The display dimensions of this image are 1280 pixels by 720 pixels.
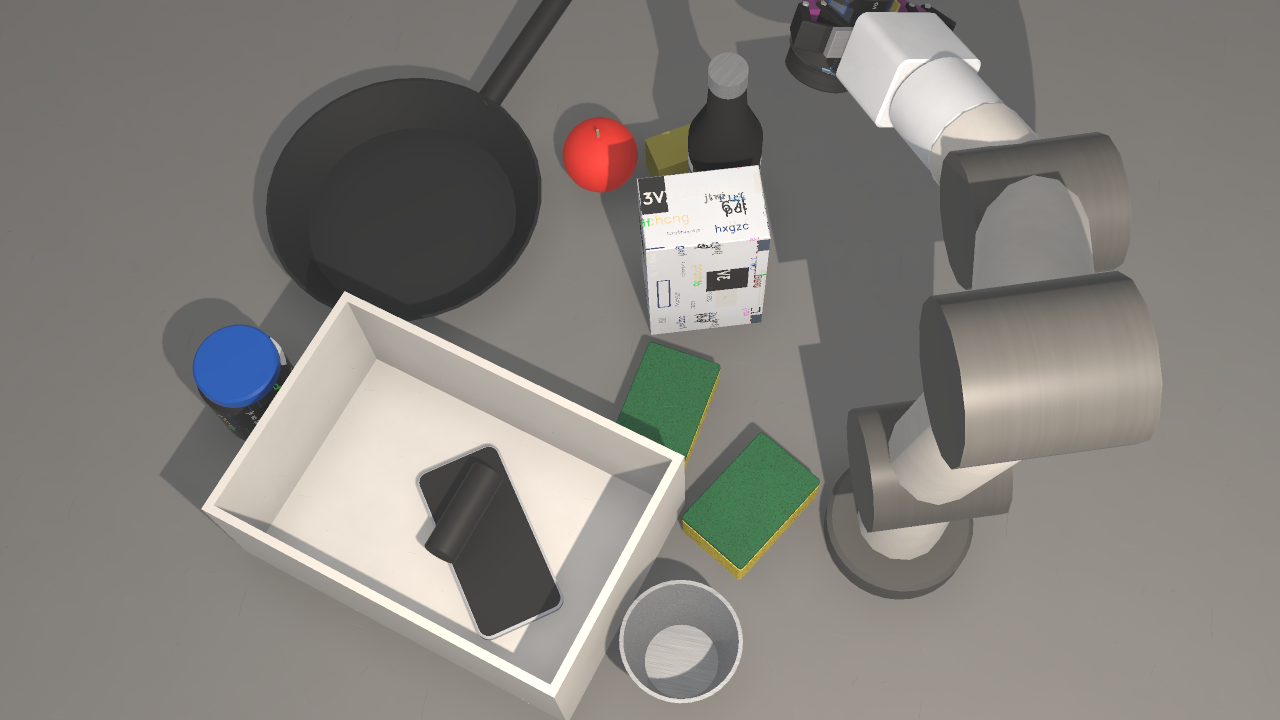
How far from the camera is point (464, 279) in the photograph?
127.6cm

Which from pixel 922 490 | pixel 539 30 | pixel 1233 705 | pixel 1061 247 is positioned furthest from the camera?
pixel 539 30

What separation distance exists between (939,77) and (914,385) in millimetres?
337

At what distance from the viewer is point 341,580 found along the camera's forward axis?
105.7 centimetres

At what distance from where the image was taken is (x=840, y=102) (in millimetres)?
1338

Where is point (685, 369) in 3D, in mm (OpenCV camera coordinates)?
(38, 8, 1211)

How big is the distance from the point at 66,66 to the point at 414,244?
395 mm

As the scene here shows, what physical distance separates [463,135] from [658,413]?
333mm

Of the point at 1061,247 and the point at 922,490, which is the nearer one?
the point at 1061,247

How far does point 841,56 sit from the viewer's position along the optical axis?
103.3cm

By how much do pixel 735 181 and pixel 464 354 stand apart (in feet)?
0.81

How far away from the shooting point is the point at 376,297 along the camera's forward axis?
50.08 inches

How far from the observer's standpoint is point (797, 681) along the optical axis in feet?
3.73

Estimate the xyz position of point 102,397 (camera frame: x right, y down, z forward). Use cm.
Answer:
(-46.0, 3.2, 124.9)

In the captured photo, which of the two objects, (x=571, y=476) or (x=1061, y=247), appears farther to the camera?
(x=571, y=476)

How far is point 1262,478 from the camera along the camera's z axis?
3.898 feet

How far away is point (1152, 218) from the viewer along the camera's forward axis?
128.2cm

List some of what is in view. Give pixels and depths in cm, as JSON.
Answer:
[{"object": "pan", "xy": [411, 189], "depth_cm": 131.2}, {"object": "phone", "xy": [495, 550], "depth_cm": 117.4}]
